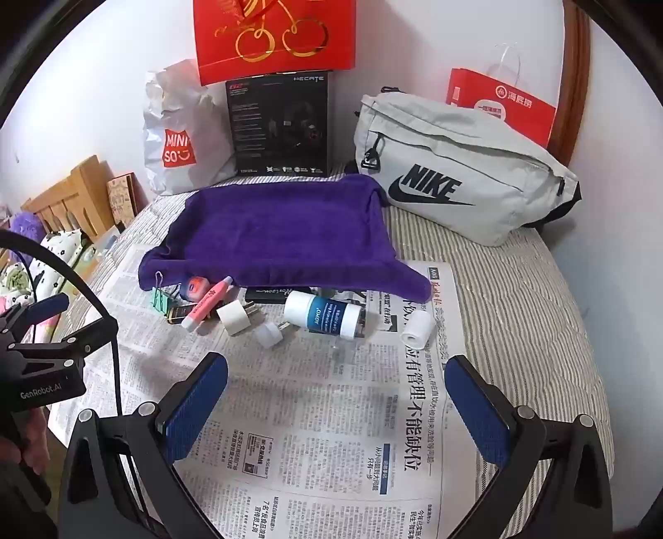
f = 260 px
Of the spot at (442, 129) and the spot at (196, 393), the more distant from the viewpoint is the spot at (442, 129).
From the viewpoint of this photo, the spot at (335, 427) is 199 mm away.
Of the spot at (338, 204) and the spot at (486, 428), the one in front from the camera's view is the spot at (486, 428).
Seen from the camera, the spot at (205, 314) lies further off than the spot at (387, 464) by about 86 mm.
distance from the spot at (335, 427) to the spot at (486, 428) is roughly 163 mm
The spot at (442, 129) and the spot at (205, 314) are 433 mm apart.
